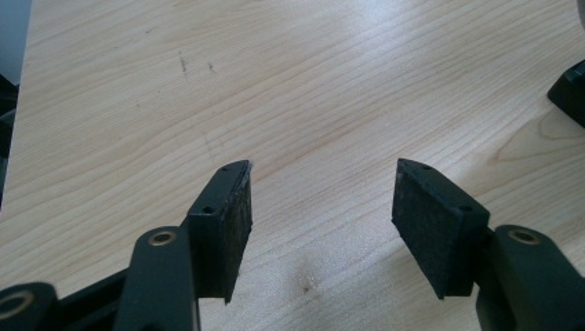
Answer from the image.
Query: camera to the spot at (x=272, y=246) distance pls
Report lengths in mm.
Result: 153 mm from the camera.
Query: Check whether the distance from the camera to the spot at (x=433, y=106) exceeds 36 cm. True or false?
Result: false
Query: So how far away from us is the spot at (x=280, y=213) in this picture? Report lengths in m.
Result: Around 0.162 m.
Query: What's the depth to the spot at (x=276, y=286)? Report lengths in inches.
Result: The camera is 5.6 in from the spot at (x=276, y=286).
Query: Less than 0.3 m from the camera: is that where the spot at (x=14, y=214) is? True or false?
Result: true
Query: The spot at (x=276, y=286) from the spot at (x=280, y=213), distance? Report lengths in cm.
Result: approx 3.7 cm
